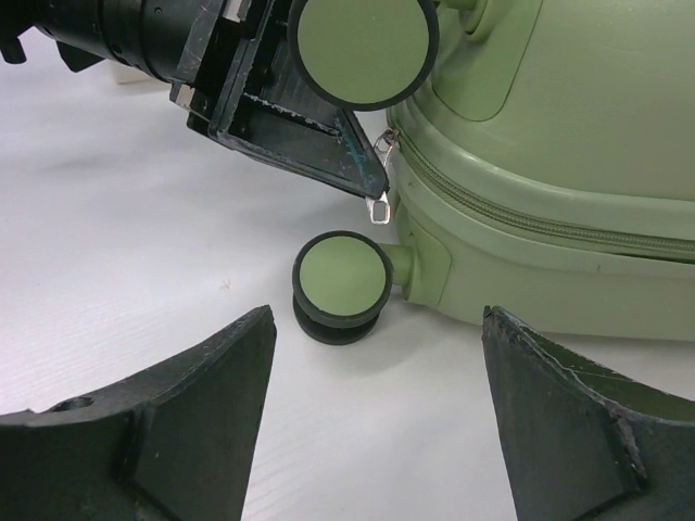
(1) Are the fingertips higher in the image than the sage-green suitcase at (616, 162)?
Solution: No.
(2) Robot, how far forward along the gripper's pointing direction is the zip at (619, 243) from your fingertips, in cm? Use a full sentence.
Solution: The approach depth from the fingertips to the zip at (619, 243) is about 5.5 centimeters.
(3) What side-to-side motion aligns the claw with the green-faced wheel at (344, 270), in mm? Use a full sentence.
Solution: I need to move sideways to line up with the green-faced wheel at (344, 270), and the move is 19 millimeters left.
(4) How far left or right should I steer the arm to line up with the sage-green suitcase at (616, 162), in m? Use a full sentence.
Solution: The sideways correction needed to align the end effector with the sage-green suitcase at (616, 162) is 0.093 meters right.
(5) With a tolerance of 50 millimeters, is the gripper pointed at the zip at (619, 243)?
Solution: No
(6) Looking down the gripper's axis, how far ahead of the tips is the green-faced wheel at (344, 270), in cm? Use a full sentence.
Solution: Ignoring sideways offset, the green-faced wheel at (344, 270) is ahead of the fingertips along the approach axis by 7.5 centimeters.
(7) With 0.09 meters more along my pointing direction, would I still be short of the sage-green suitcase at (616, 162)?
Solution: No
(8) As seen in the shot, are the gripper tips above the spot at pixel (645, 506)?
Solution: Yes.
